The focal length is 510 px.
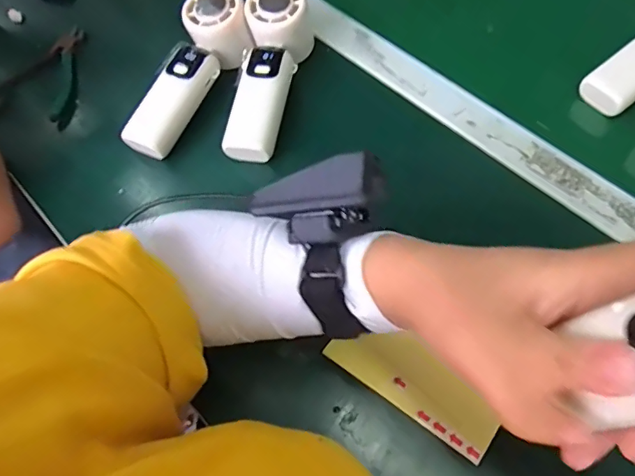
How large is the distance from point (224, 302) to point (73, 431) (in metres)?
0.103

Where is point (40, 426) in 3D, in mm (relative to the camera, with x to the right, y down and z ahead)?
(-100, 69, 195)

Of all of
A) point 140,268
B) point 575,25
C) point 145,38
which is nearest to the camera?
point 140,268

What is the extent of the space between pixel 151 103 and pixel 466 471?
14.97 inches

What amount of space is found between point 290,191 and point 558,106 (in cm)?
67.0

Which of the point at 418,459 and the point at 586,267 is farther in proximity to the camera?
the point at 418,459

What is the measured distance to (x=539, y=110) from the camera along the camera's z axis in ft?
2.570

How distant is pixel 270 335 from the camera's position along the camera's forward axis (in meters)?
0.310

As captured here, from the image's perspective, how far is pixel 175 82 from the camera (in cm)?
44.8

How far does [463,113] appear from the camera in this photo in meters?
0.432

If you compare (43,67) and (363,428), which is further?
(43,67)

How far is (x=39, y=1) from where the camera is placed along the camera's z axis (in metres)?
0.571

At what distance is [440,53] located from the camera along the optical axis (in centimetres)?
76.2

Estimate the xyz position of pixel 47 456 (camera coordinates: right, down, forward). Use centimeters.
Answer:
(-9.7, 7.9, 19.4)

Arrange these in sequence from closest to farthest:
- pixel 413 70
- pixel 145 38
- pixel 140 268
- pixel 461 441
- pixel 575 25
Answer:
1. pixel 140 268
2. pixel 461 441
3. pixel 413 70
4. pixel 145 38
5. pixel 575 25

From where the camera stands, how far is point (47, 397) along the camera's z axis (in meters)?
0.201

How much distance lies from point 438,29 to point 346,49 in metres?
0.336

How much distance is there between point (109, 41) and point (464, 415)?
0.542m

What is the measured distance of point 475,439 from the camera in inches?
12.23

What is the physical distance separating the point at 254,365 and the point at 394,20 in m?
0.568

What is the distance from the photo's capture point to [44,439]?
0.195 meters

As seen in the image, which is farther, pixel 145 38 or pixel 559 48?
pixel 559 48

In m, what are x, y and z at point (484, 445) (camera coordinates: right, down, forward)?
(0.104, 0.128, 0.308)
